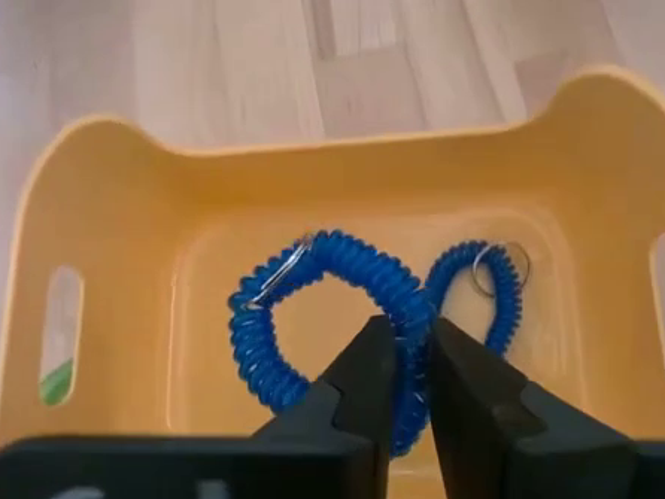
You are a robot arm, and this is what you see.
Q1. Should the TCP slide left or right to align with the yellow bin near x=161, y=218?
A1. Relative to the end effector, the yellow bin near x=161, y=218 falls on the left.

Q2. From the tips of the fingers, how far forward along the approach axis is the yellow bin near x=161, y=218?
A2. Counting only the direction the gripper points, the yellow bin near x=161, y=218 is ahead of the jaw tips by 0.100 metres.

